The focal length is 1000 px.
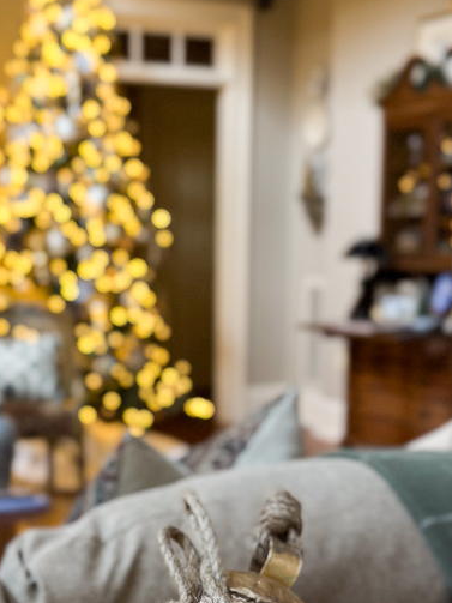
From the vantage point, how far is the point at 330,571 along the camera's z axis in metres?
0.93

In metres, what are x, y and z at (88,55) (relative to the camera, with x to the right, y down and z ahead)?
(-0.67, -1.17, 4.90)

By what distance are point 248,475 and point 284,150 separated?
557 cm

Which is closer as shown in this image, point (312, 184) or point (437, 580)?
point (437, 580)

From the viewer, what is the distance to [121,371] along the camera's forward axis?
4977mm

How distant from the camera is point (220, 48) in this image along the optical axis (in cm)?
637

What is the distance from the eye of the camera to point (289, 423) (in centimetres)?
149

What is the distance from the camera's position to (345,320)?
17.7 feet

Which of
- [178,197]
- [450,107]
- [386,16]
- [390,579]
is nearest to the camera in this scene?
[390,579]

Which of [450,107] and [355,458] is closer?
[355,458]

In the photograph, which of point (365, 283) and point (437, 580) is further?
point (365, 283)

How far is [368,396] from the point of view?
200 inches

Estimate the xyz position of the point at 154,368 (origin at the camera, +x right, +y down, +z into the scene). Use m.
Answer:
(-0.37, 0.34, 5.05)

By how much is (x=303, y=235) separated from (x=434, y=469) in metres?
5.32

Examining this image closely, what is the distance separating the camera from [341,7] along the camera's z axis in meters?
6.02

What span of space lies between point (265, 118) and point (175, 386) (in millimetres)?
2012

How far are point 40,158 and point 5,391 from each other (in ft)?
4.27

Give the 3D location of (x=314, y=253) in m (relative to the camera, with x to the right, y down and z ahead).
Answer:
(0.54, -0.28, 6.29)

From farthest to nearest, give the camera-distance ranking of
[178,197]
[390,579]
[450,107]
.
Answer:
[178,197], [450,107], [390,579]

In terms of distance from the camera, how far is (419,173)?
5.04 m

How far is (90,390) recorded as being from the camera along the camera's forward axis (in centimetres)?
490

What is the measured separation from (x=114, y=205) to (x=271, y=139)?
177 cm

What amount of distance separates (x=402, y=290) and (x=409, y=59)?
1102mm
